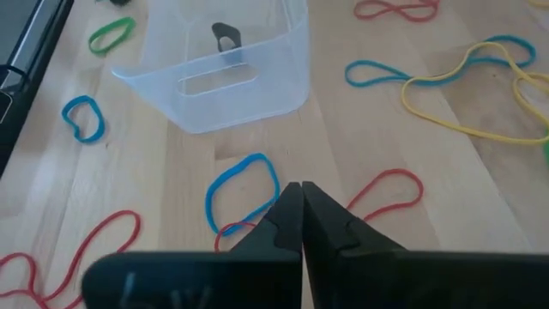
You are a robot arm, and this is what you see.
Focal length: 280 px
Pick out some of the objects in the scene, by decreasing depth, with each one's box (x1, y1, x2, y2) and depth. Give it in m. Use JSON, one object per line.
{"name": "green rubber band", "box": [88, 17, 136, 56], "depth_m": 0.367}
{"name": "blue rubber band", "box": [61, 95, 106, 143], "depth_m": 0.304}
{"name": "black plastic part", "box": [212, 22, 242, 52], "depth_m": 0.284}
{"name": "red rubber band", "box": [347, 168, 425, 221], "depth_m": 0.184}
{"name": "clear plastic bin", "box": [112, 0, 310, 133], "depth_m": 0.177}

